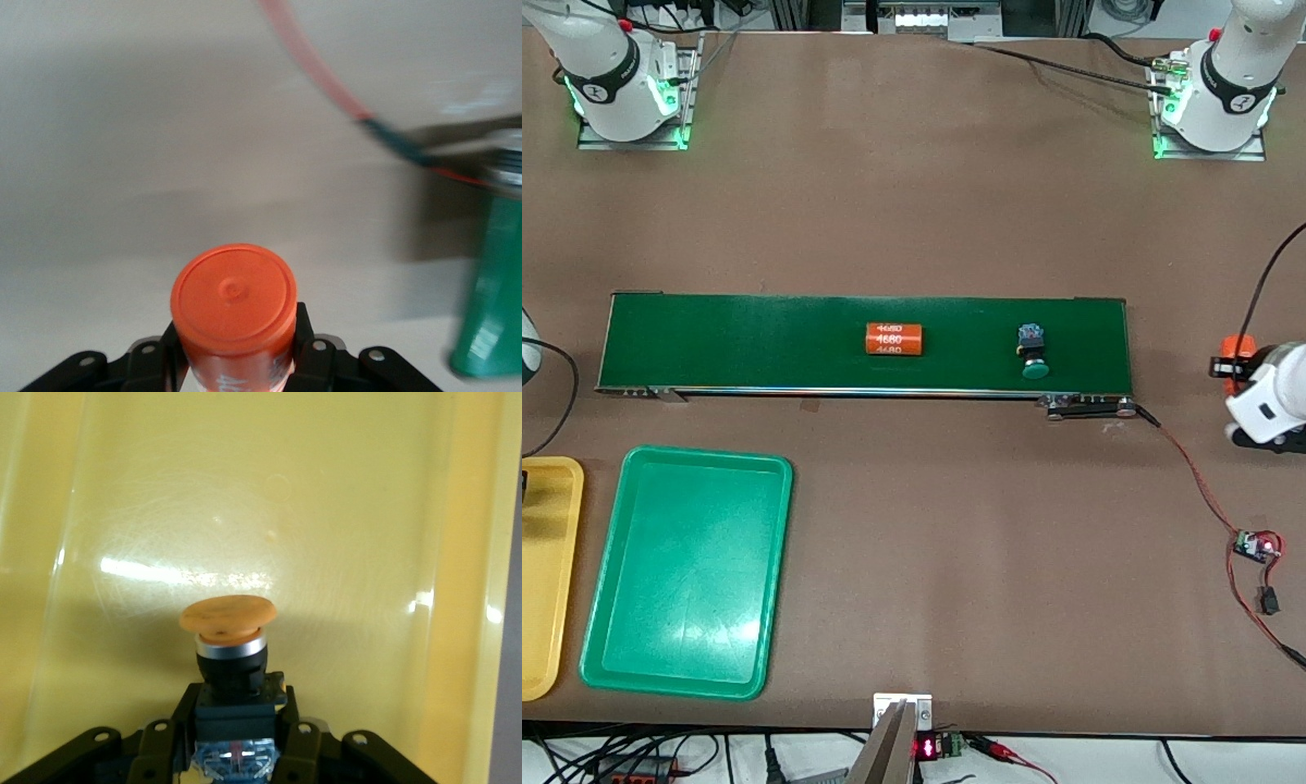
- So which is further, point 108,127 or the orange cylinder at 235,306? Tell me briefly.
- Point 108,127 is the more distant one.
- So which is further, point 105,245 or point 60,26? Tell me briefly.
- Point 105,245 is the more distant one.
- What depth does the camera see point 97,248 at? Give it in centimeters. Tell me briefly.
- Somewhere near 24.4 cm.
